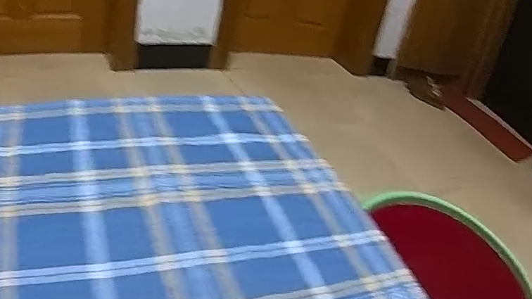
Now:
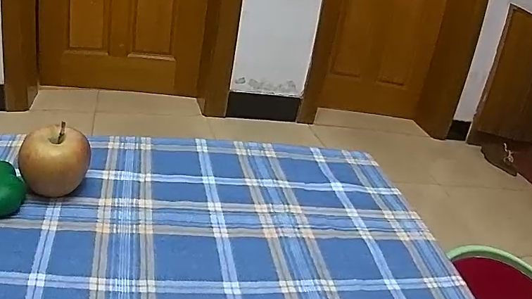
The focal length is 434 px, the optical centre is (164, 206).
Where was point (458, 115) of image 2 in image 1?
[379, 51]
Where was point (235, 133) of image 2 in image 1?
[143, 87]
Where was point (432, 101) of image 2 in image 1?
[351, 39]
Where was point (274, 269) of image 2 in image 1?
[153, 243]
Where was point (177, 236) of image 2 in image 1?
[42, 215]
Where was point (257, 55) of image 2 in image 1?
[163, 4]
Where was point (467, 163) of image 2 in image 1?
[392, 99]
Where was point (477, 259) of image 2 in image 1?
[401, 206]
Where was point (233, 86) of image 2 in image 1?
[141, 38]
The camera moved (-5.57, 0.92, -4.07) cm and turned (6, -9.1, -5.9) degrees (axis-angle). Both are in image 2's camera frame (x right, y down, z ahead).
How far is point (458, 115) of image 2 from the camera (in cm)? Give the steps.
Same point in image 1: (379, 51)
Lens distortion: too large to triangulate
Depth ≈ 201.8 cm
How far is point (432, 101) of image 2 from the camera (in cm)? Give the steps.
Same point in image 1: (351, 39)
Lens distortion: too large to triangulate
Depth ≈ 206.9 cm
